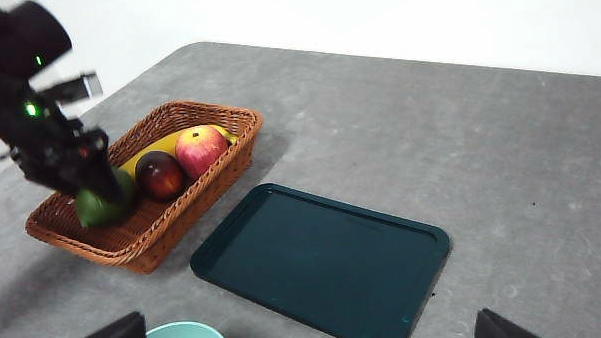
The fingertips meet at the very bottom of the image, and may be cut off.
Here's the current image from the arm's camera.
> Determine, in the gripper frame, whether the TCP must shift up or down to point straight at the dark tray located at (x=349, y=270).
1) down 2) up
1
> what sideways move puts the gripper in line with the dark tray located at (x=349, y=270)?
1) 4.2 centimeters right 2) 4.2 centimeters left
1
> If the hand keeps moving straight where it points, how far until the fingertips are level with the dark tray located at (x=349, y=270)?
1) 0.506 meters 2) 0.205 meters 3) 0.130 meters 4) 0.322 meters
4
